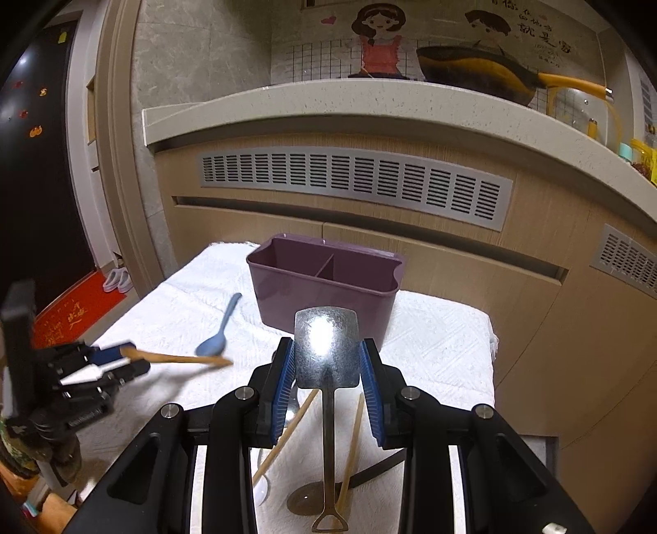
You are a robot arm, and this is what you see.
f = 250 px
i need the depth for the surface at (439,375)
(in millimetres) approximately 283 mm
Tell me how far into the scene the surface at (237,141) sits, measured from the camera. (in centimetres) approximately 40.9 cm
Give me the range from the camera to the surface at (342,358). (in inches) approximately 4.7 in
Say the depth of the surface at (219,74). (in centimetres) approximately 58.5 cm
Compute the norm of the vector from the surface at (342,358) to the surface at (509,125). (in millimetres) approximately 333 mm
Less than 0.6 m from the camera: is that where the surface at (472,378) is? yes
